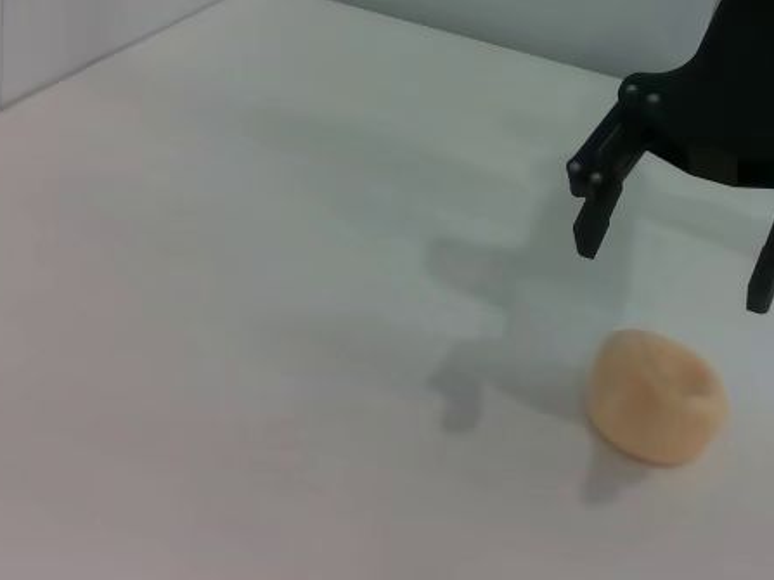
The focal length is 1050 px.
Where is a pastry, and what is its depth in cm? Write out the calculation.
Location: (655, 397)
Opposite edges: (591, 365), (718, 434)
Apparent size = √((718 − 591)² + (434 − 365)²) = 145 px
Actual size ≈ 6.2 cm
Depth = focal length × actual size ÷ apparent size = 1050 × 6.2 ÷ 145 = 44.9 cm
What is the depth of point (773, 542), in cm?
43.4
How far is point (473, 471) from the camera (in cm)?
42.9
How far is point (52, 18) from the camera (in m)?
0.63
